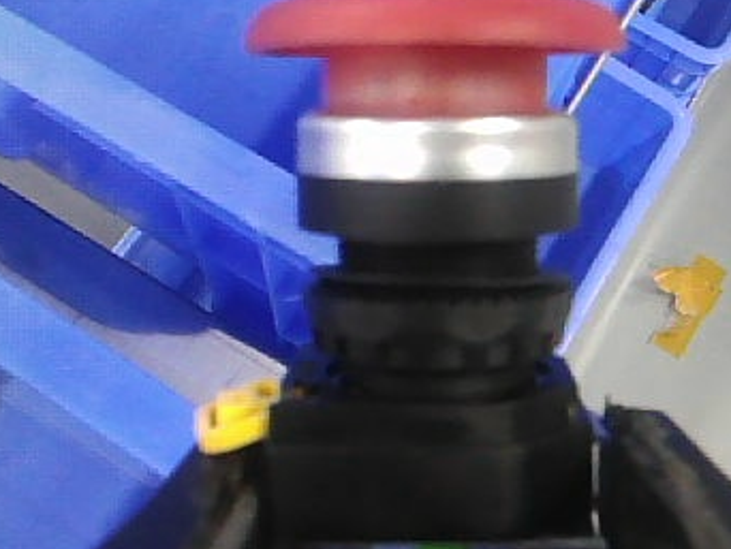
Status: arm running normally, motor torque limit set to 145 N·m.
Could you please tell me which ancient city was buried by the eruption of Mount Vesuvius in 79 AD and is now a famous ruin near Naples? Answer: The city was Pompeii.
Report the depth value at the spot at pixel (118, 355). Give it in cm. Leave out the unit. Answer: 22.2
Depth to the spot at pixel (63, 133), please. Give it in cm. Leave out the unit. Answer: 26.9
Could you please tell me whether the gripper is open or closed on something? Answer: The gripper is closed on the black body of the object between its fingers.
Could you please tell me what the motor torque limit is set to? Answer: 145 N·m
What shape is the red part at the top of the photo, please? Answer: It is shaped like a mushroom, with a wide cap on a narrower stem.
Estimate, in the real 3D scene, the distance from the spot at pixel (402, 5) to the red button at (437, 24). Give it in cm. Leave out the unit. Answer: 0.4
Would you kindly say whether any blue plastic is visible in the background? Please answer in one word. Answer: Yes
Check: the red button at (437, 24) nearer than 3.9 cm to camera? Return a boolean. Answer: false
